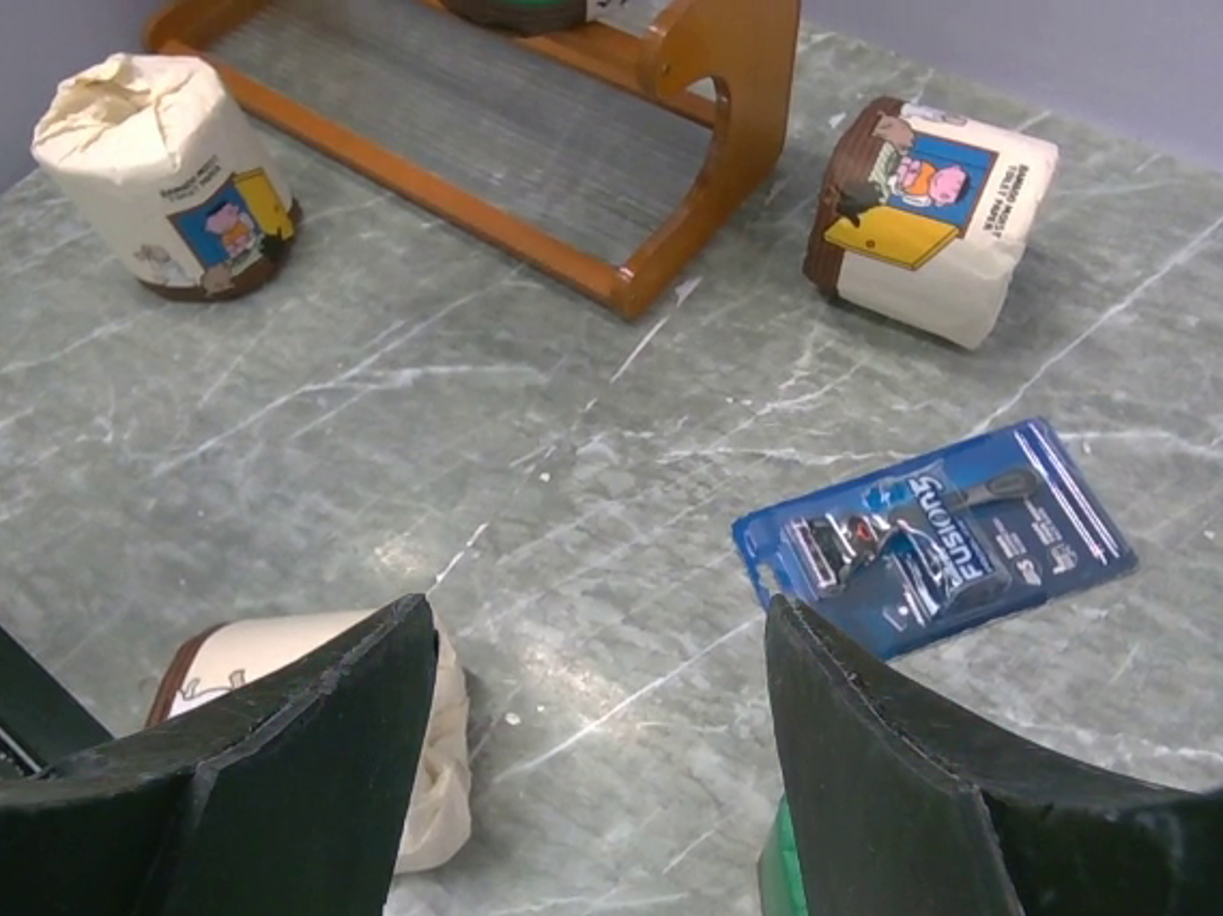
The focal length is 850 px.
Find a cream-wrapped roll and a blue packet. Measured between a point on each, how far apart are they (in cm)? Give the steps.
Cream-wrapped roll: pixel (145, 138), depth ≈ 49.0 cm
Blue packet: pixel (923, 549), depth ≈ 43.8 cm
Offset in the image plane ≈ 49.7 cm
Depth offset = 49.0 − 43.8 = 5.2 cm
Distance = √(offset in the image plane² + depth offset²) = √(49.7² + 5.2²) = 50.0 cm
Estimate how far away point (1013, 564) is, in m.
0.452
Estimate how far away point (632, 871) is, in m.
0.399
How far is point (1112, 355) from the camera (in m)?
0.512
